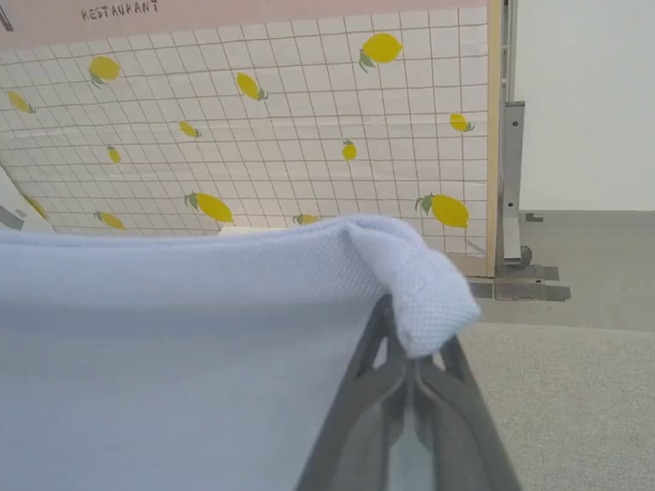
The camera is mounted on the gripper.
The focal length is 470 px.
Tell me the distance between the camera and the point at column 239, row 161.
Maybe 112.5cm.
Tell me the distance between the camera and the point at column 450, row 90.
Maybe 86.6cm.
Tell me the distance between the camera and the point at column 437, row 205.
Maybe 103.5cm.
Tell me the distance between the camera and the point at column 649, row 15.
Maybe 82.5cm.
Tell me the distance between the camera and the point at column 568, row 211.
Maybe 113.9cm.
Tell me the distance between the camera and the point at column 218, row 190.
Maybe 120.8cm.
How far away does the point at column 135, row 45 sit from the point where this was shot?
About 100.8cm.
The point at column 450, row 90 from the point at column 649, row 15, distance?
Just about 40.9cm.
